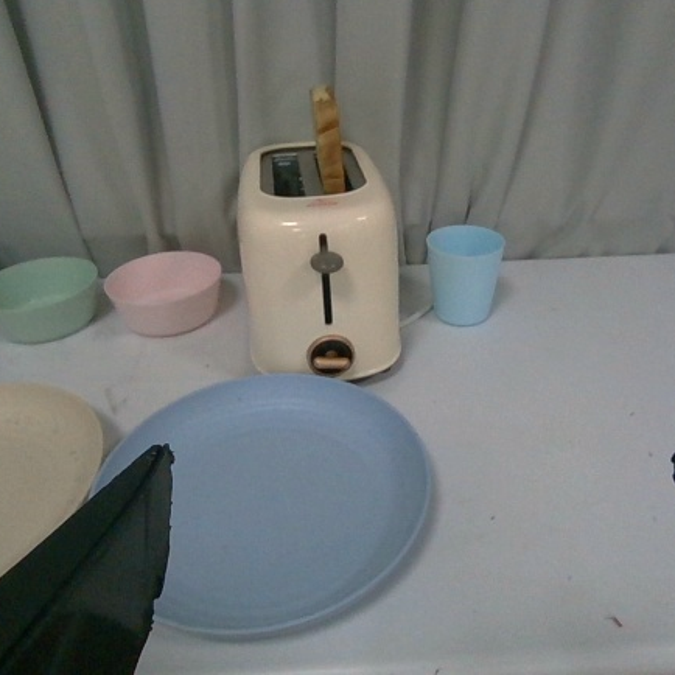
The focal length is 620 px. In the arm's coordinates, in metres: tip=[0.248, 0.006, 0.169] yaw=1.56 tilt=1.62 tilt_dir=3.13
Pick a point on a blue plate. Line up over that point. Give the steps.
Blue plate: pixel (304, 476)
Going straight down, the gripper lands: below the image
Error right in the image ≈ -0.051 m
Error up in the image ≈ 0.264 m
Image right, in the arm's axes = (cos(yaw), sin(yaw)) = (cos(1.56), sin(1.56)) = (0.011, 1.000)
Image up, in the arm's axes = (-sin(yaw), cos(yaw)) = (-1.000, 0.011)
Move = error right · image right + error up · image up = -0.051 · (0.011, 1.000) + 0.264 · (-1.000, 0.011) = (-0.265, -0.048) m
Goal = tip + move = (0.248, 0.006) + (-0.265, -0.048) = (-0.017, -0.042) m
Length of the move = √((-0.265)² + (-0.048)²) = 0.269 m
Lined up before the move (within 0.02 m)? 0.269 ≥ 0.02, so no
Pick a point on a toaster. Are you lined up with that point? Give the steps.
Toaster: pixel (316, 248)
Going straight down, the gripper lands: below the image
Error right in the image ≈ -0.040 m
Error up in the image ≈ 0.366 m
Image right, in the arm's axes = (cos(yaw), sin(yaw)) = (cos(1.56), sin(1.56)) = (0.011, 1.000)
Image up, in the arm's axes = (-sin(yaw), cos(yaw)) = (-1.000, 0.011)
Move = error right · image right + error up · image up = -0.040 · (0.011, 1.000) + 0.366 · (-1.000, 0.011) = (-0.366, -0.036) m
Goal = tip + move = (0.248, 0.006) + (-0.366, -0.036) = (-0.118, -0.030) m
Length of the move = √((-0.366)² + (-0.036)²) = 0.368 m
Lined up (within 0.02 m)? 0.368 ≥ 0.02, so no
